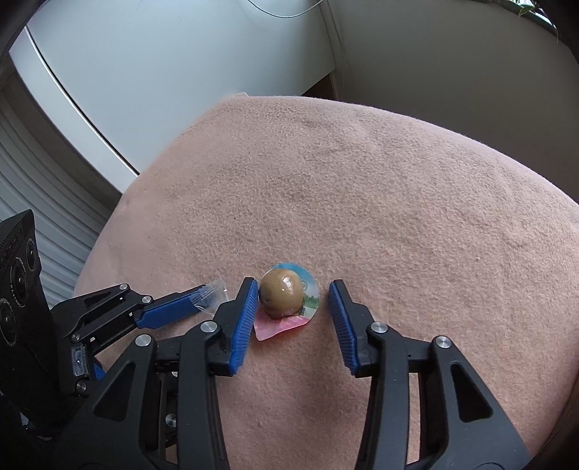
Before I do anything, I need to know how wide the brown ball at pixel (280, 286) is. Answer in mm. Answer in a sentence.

The brown ball at pixel (280, 286) is roughly 24 mm across.

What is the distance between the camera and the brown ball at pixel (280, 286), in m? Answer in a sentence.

The brown ball at pixel (280, 286) sits 0.12 m from the camera.

